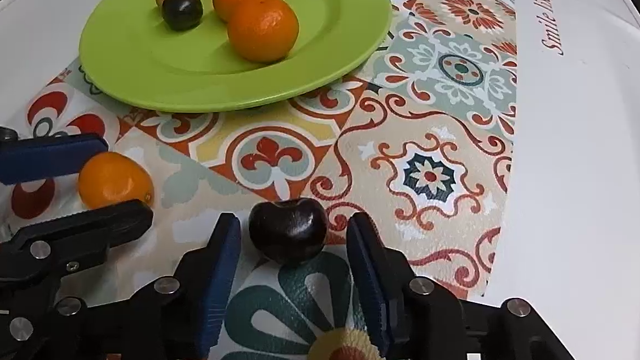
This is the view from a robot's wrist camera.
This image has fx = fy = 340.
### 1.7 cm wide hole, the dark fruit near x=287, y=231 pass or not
No

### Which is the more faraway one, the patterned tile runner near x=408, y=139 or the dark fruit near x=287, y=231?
The farther one is the patterned tile runner.

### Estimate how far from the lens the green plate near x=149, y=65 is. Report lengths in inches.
Maybe 7.4 in.

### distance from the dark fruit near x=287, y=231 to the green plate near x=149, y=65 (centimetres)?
It's about 13.4 cm.

